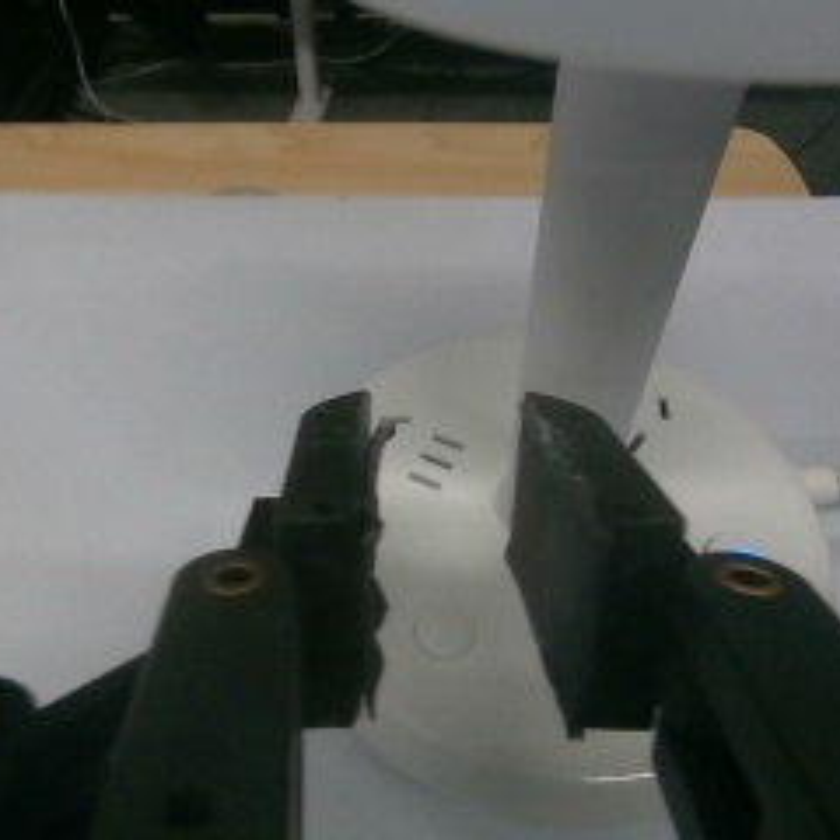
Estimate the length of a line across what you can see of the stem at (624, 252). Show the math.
Physical size ≈ 2.1 cm
Opposite edges: (542, 241), (687, 261)
Size in pixels = √((687 − 542)² + (261 − 241)²) = 146 px
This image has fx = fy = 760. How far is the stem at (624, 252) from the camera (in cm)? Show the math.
Depth = focal length × physical size ÷ size in pixels = 760 × 2.1 ÷ 146 = 10.9 cm
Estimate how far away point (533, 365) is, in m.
0.119
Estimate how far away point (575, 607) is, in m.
0.080
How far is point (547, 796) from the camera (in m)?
0.138
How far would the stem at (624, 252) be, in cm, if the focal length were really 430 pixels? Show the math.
Depth = focal length × physical size ÷ size in pixels = 430 × 2.1 ÷ 146 = 6.2 cm
